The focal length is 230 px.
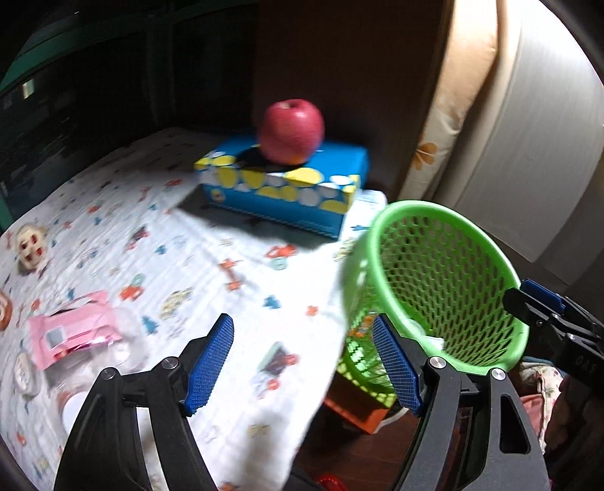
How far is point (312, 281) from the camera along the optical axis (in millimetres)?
268

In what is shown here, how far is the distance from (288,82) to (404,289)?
45.1cm

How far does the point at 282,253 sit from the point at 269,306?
0.076 meters

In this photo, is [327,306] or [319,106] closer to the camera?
[327,306]

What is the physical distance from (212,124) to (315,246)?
56.1 cm

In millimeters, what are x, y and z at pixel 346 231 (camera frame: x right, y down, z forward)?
(65, -36, 327)

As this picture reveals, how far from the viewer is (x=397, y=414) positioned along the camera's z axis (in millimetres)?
420

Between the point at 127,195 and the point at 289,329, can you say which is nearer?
the point at 289,329

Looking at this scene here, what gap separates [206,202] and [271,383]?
29.8 cm

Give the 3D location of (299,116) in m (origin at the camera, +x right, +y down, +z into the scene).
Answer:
(-0.002, -0.162, 0.233)

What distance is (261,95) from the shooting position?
0.352 metres

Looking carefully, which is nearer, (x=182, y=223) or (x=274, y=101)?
(x=182, y=223)

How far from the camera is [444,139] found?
1.635 ft

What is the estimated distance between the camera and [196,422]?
0.158m

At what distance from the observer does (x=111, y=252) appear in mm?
275

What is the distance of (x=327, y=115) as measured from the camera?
1.095 feet

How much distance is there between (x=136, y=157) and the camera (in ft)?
1.549
